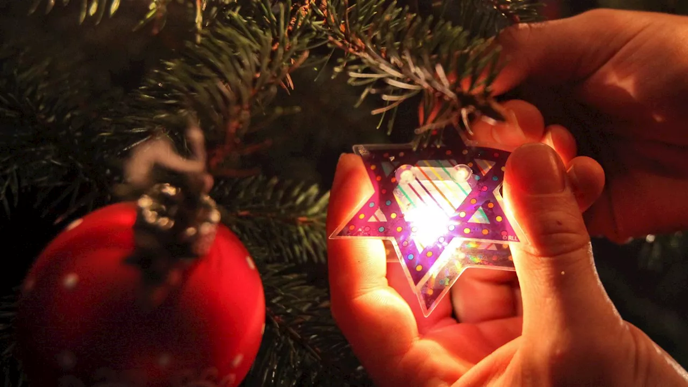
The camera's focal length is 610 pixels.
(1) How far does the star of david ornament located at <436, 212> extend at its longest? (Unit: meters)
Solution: Approximately 0.060 meters
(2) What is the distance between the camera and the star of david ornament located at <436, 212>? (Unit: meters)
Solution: Approximately 0.184 meters
